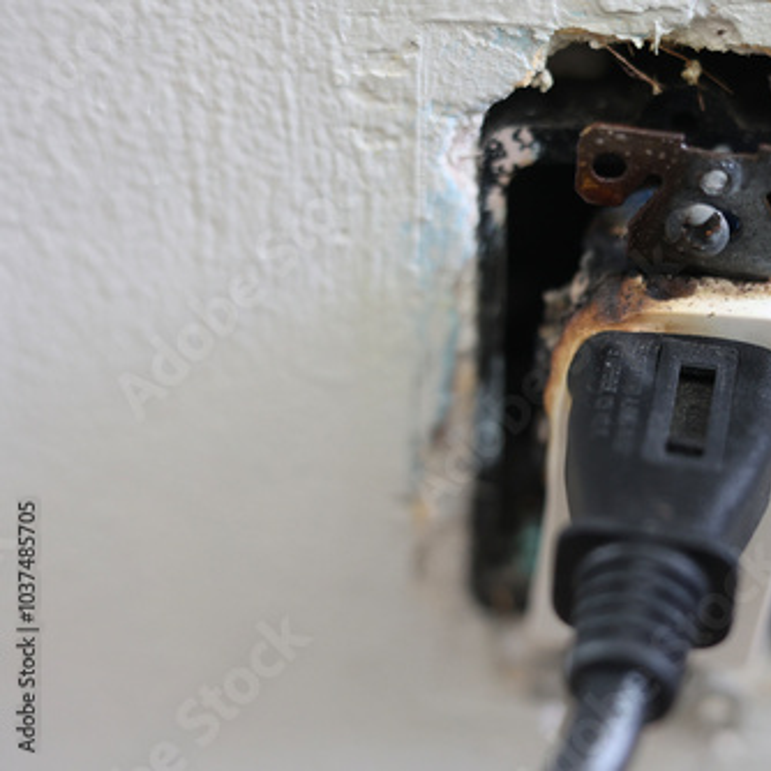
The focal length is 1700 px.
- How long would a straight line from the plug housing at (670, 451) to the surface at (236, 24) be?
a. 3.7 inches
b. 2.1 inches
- a. 3.7 inches
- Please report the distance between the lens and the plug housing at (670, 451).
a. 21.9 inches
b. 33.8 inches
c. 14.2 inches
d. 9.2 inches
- d. 9.2 inches
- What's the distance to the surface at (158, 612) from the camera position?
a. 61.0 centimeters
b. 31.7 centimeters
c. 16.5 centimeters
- b. 31.7 centimeters
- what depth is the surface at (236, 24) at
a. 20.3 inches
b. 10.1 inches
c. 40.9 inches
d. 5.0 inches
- b. 10.1 inches
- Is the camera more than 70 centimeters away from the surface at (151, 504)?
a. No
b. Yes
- a. No
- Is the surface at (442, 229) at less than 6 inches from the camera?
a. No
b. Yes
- a. No
